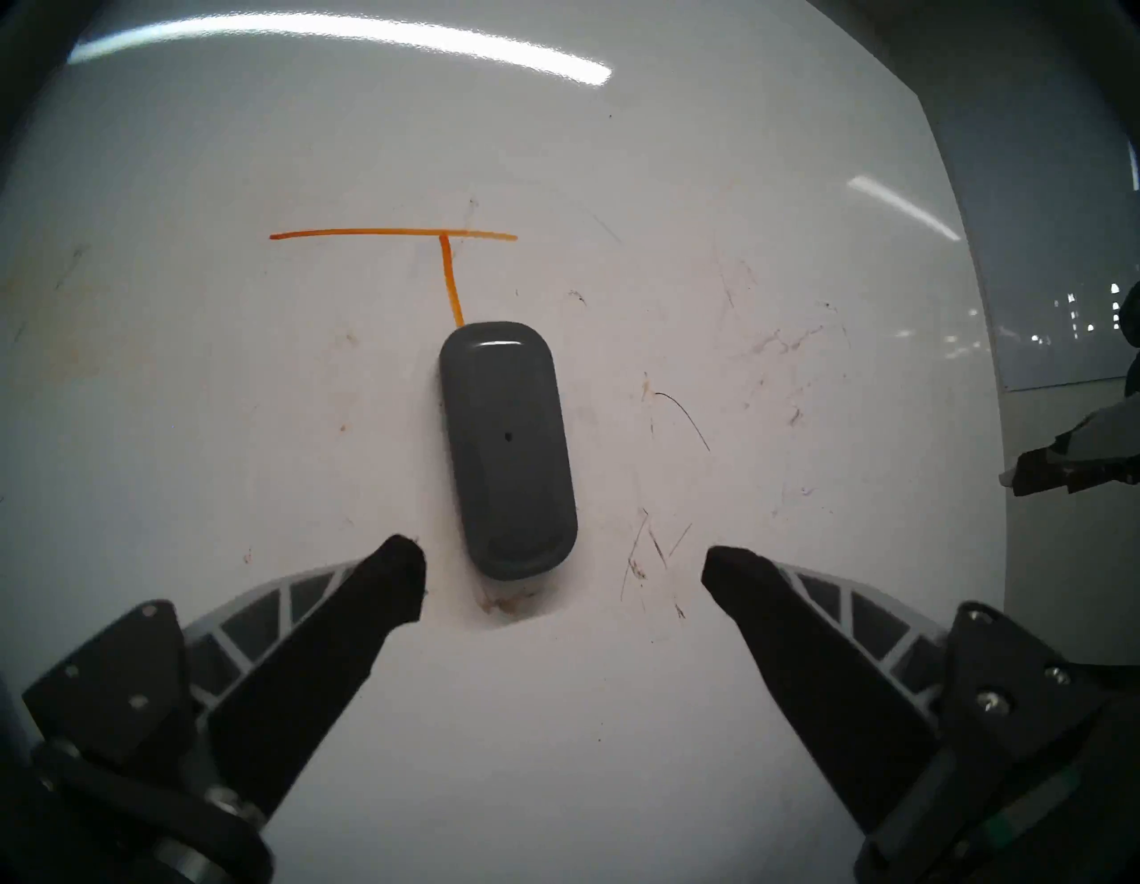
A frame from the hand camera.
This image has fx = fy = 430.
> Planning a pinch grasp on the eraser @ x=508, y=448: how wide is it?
5.8 centimeters
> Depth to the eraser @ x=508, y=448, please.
20.4 centimeters
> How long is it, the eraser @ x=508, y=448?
12.6 centimeters
